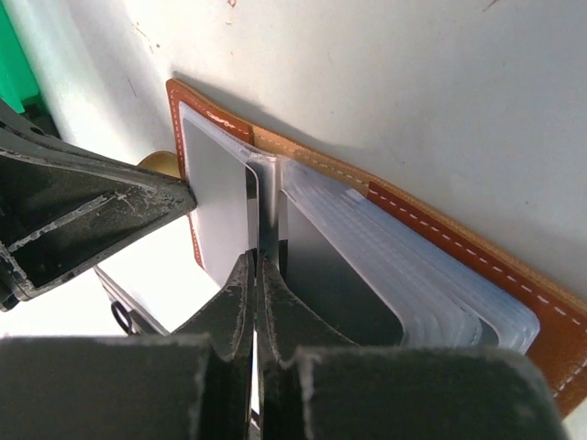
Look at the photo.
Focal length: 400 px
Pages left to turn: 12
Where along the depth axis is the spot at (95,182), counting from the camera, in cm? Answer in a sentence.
The range from the camera to the spot at (95,182) is 16.5 cm.
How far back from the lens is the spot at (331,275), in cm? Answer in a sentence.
The spot at (331,275) appears at a camera distance of 10.4 cm.
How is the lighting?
Bright, with soft shadows
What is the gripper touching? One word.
Wallet
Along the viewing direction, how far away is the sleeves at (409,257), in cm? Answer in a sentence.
Judging by eye, the sleeves at (409,257) are 8.8 cm from the camera.
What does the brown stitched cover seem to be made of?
It seems to be made of leather or imitation leather.
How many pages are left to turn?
There are 12 pages left to turn.
